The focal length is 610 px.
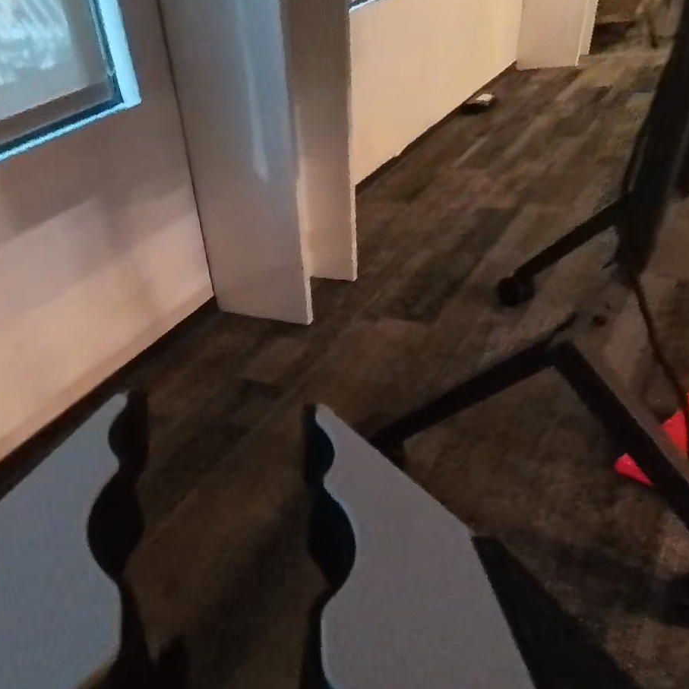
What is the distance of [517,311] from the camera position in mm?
2227

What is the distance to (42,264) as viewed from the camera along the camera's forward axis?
1.633 metres

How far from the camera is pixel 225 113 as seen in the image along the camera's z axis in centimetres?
198.6

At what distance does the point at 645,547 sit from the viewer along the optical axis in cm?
134.1

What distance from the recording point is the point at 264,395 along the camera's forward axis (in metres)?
1.882

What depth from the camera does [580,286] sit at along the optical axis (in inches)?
92.49

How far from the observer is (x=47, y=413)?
168.0 cm
